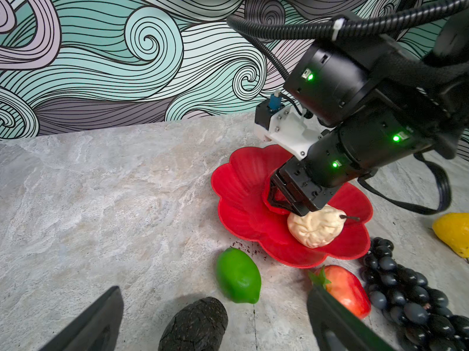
If a caption for this image read 'the dark wrinkled avocado near (194, 332) is on the right, the strawberry near (337, 279) is on the left', would the caption contain an error? Answer: yes
If you packed items into a bag while scanning the picture left to right, would the dark wrinkled avocado near (194, 332) go in after the dark fruit near (440, 327)? Answer: no
Which direction in the camera image, left or right, would you advise sending the gripper so it ends up farther from the strawberry near (337, 279)? Answer: left
